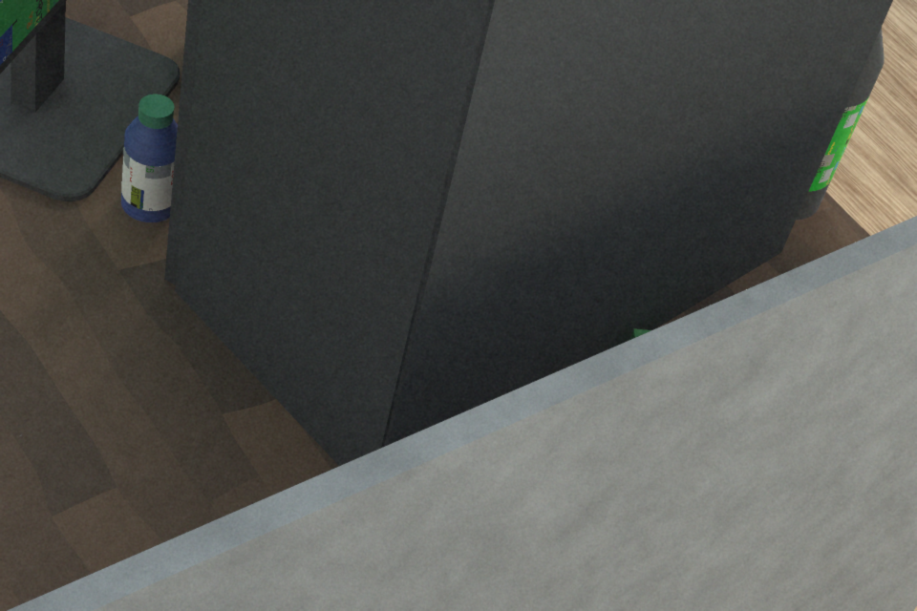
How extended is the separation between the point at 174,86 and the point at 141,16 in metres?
0.11

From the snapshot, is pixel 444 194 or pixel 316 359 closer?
pixel 444 194

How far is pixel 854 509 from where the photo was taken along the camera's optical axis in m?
1.58

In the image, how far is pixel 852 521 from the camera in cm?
160.1

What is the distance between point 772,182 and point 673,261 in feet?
0.40

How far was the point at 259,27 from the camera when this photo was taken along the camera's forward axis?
1.32 meters

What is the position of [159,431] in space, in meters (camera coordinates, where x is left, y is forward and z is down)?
(0.243, 1.496, 0.103)

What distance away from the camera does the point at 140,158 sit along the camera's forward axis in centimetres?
159.3

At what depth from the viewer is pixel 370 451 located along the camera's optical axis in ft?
4.78

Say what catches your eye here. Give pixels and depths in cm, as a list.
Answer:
- bottle [149, 160]: 159.3 cm

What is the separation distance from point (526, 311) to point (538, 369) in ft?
0.35

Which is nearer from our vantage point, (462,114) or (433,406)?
(462,114)

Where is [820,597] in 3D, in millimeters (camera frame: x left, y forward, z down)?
(-337, 1710, 272)

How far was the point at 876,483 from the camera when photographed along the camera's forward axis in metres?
1.56

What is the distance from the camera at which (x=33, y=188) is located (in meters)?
1.65

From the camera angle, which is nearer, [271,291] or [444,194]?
[444,194]

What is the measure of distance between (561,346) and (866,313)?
337 mm

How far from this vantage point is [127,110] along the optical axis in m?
1.73
